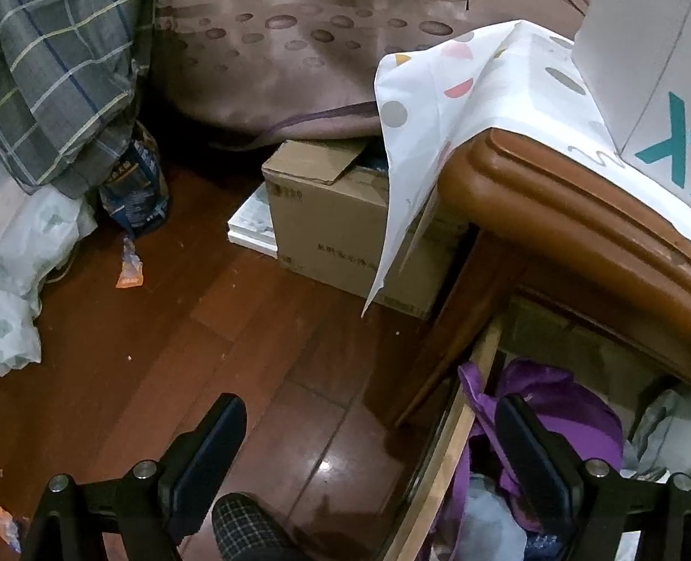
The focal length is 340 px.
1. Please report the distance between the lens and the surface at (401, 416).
45.4cm.
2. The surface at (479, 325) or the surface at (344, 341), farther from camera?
The surface at (344, 341).
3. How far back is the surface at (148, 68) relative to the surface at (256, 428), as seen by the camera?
12.8cm.
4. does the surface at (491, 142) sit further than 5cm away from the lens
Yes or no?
Yes.
